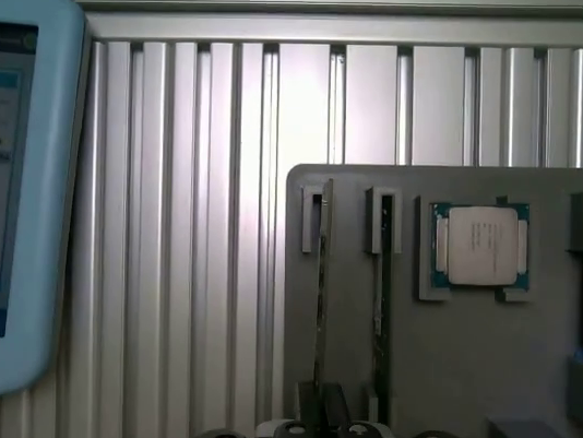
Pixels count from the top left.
the surface at (457, 387) distance from lens: 24.1 centimeters
dist the surface at (372, 83) to the surface at (457, 387): 18.2 centimeters
depth reading for the surface at (372, 83): 25.8 centimeters
